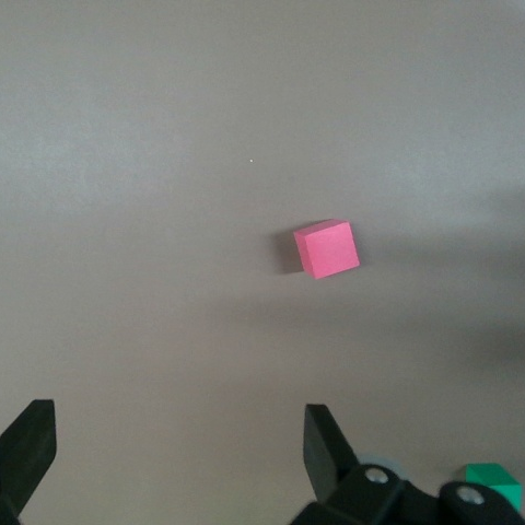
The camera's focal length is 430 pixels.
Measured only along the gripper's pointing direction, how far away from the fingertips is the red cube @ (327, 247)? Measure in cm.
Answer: About 38.0 centimeters, forward only.
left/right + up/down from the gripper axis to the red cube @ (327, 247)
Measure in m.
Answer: Move the gripper 0.163 meters right and 0.054 meters up.
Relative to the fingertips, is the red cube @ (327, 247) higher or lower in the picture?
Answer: In the picture, the red cube @ (327, 247) appears higher than the fingertips.
